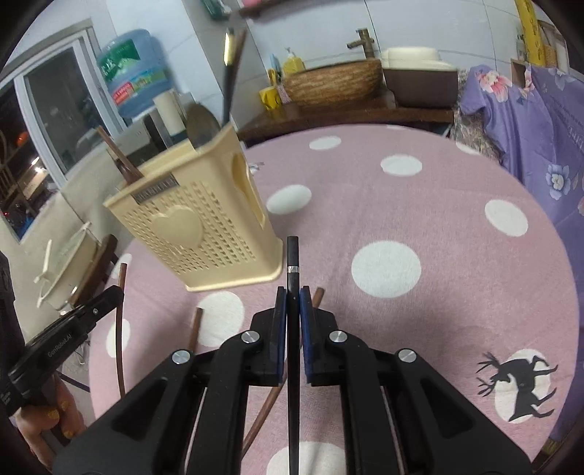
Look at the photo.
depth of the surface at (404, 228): 23.5cm
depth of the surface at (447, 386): 4.2cm
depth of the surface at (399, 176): 30.4cm
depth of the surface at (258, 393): 15.7cm
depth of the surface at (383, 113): 55.0cm
